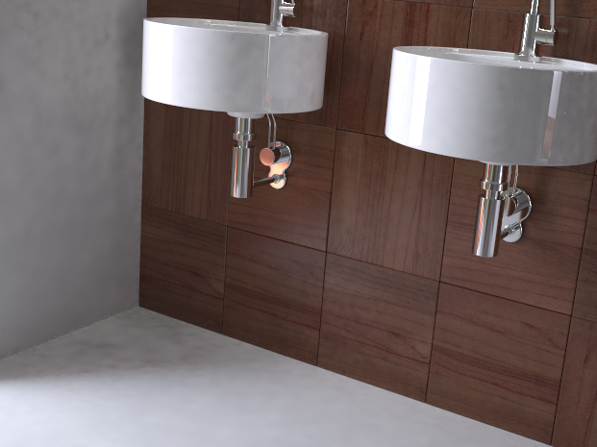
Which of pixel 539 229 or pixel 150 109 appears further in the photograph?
pixel 150 109

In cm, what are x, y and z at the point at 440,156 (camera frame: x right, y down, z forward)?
(33, -15, 194)

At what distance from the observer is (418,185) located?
199 cm

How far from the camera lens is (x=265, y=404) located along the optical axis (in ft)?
6.71

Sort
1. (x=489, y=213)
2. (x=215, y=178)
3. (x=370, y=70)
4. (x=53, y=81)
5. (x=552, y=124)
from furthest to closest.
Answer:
(x=215, y=178) > (x=53, y=81) > (x=370, y=70) > (x=489, y=213) > (x=552, y=124)

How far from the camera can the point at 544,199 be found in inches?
71.9

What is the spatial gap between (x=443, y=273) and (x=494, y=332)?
0.59 ft

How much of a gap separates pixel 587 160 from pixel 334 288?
0.84 metres

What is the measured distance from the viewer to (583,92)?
1.45 meters

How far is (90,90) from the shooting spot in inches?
88.1

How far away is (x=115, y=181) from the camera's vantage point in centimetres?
239

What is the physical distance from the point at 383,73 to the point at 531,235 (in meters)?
0.51

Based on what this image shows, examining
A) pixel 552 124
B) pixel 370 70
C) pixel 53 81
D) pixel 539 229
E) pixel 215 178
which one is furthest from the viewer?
pixel 215 178

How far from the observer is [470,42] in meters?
1.85

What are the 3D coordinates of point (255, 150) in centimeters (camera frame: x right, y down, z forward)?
(-10, -18, 205)

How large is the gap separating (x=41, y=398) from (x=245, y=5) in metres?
1.07

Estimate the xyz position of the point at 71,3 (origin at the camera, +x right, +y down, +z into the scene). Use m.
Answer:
(-0.56, -0.54, 2.12)

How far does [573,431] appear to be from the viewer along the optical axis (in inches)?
74.5

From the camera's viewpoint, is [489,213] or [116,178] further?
[116,178]

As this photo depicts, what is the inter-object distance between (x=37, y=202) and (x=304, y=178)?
67 centimetres

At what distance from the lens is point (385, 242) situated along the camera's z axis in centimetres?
207

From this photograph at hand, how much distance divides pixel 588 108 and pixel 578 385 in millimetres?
695

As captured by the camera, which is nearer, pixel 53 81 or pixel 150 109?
pixel 53 81
